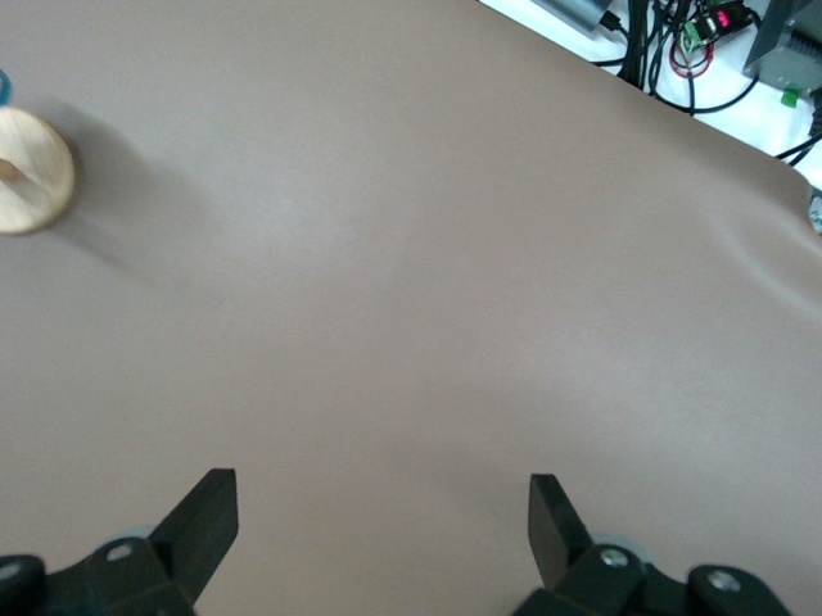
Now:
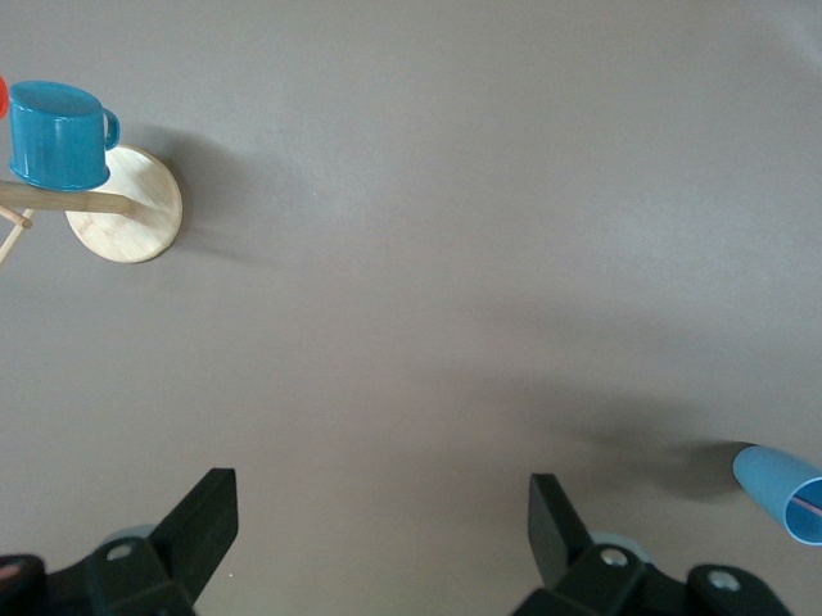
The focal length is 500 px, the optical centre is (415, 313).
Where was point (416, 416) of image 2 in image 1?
[246, 481]
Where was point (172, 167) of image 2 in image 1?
[74, 150]
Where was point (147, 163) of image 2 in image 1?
[46, 138]
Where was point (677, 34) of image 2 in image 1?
[605, 176]
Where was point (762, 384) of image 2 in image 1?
hidden
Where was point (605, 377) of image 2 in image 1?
[456, 496]
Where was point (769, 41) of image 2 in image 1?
[688, 210]
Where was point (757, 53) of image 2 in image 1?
[675, 217]
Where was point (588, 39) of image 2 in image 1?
[521, 154]
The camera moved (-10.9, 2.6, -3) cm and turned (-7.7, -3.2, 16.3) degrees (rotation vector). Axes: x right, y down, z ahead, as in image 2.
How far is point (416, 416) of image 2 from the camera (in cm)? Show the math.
Match in image 1: (246, 481)
Lens distortion: small
With the camera's turn undone = (246, 481) rotated by (7.7, 3.2, -16.3) degrees = (324, 442)
Shift in x = 324 - 416 = -92 px
Pixels from centre = 324 - 415 = -91 px
Depth = (focal length * move right - pixels from centre * move ahead) / shift = (500 * (-10.9) - (-91) * (-3)) / (-92) = (-5450 - 273) / (-92) = -5723 / (-92) = 62.2 cm
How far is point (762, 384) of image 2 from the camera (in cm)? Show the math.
Match in image 1: hidden, so can't triangulate
Depth by eye ~ 60.3 cm
